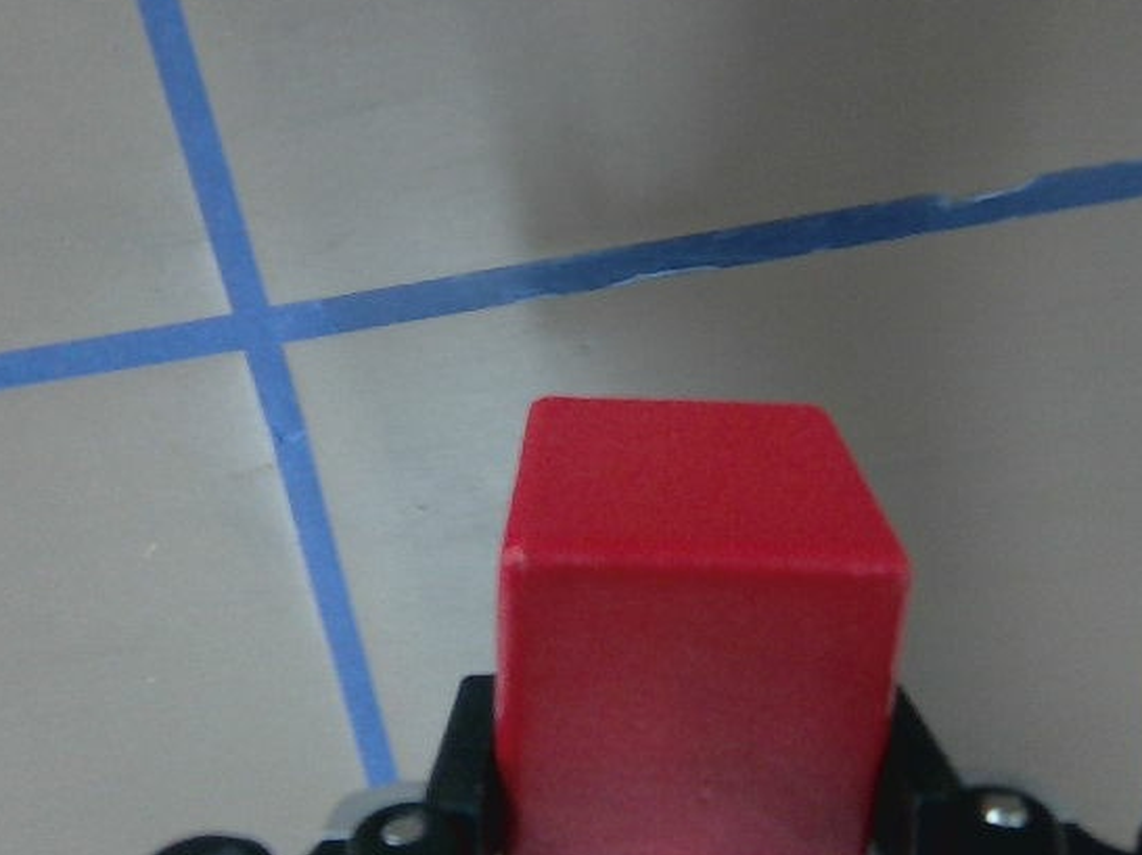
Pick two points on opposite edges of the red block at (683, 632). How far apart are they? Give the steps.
Actual size ≈ 5.0 cm
Endpoints: (498, 627), (897, 639)
Apparent size = √((897 − 498)² + (639 − 627)²) = 399 px
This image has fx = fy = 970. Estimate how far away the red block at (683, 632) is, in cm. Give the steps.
Distance = focal length × actual size / apparent size = 970 × 5.0 / 399 = 12.2 cm
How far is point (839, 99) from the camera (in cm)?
23.2
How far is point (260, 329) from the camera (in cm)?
25.3
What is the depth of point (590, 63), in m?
0.230
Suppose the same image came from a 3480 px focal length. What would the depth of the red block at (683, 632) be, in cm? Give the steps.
Distance = focal length × actual size / apparent size = 3480 × 5.0 / 399 = 43.6 cm
